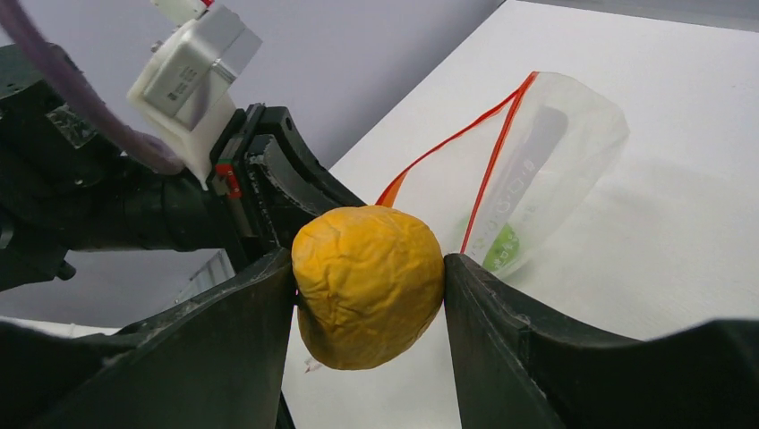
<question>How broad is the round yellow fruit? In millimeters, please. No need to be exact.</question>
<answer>47 mm.</answer>
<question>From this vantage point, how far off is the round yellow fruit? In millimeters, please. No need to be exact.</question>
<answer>117 mm.</answer>
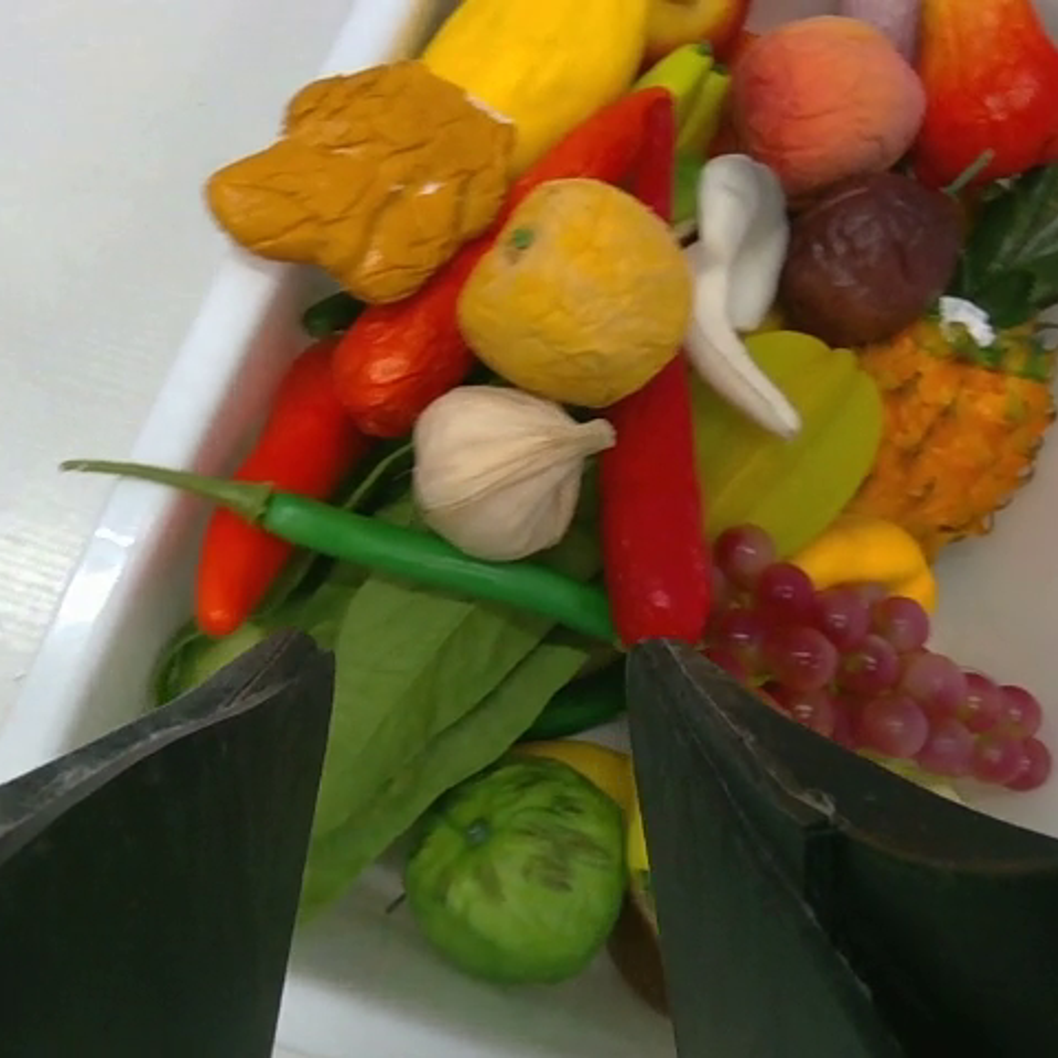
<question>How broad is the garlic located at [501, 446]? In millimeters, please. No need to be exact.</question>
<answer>45 mm.</answer>
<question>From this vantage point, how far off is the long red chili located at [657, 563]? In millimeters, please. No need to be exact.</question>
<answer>260 mm.</answer>
